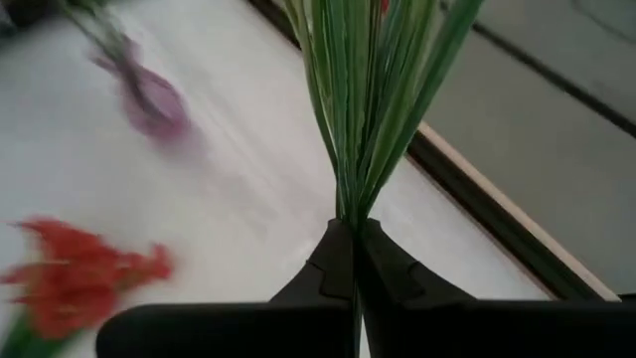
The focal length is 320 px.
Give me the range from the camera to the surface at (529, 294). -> 29.8 cm.
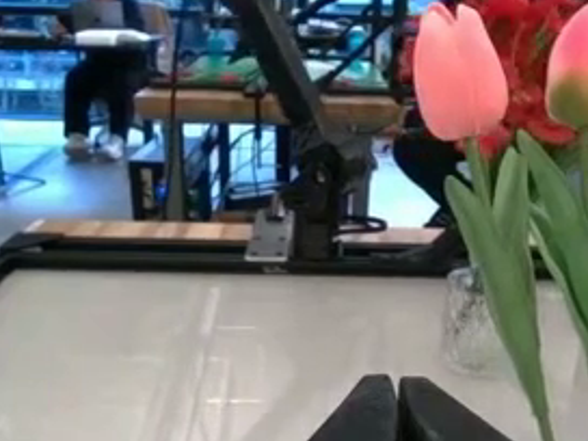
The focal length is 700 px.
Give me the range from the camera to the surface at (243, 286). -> 79.5 cm.
